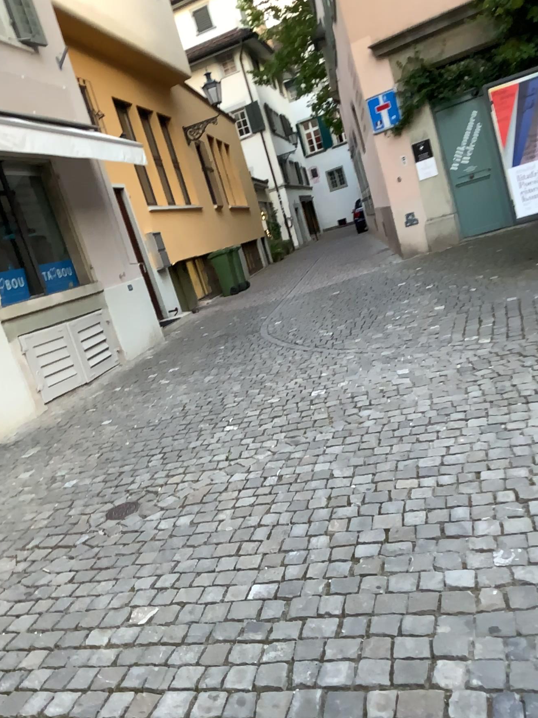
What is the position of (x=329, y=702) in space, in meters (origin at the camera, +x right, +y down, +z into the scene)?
(0.17, 0.95, 1.78)

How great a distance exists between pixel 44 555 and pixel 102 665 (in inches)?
45.9

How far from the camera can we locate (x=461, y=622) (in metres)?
1.98

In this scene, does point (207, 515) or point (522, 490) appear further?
point (207, 515)

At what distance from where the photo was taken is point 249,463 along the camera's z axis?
146 inches

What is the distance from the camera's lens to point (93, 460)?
4.49 meters

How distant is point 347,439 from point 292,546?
3.58ft

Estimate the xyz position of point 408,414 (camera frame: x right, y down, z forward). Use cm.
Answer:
(82, 33, 380)

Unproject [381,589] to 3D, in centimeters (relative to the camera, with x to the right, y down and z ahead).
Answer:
(39, 80, 224)

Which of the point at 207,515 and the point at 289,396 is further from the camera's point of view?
the point at 289,396

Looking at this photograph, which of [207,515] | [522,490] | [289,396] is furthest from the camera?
[289,396]

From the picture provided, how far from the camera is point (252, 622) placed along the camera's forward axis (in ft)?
7.42

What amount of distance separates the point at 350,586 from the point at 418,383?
7.20 feet

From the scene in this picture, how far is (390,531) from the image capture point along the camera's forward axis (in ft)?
8.55

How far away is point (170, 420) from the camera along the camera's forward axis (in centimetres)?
492

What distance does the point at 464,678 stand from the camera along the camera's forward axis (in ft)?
5.79

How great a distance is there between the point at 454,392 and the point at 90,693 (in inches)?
105

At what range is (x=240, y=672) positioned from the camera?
2.02 metres

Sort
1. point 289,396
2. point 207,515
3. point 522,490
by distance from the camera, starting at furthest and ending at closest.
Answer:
point 289,396
point 207,515
point 522,490

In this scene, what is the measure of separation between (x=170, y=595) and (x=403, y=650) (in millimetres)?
1018

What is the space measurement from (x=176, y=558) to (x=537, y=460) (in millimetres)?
1644

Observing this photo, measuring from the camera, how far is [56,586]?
290 centimetres
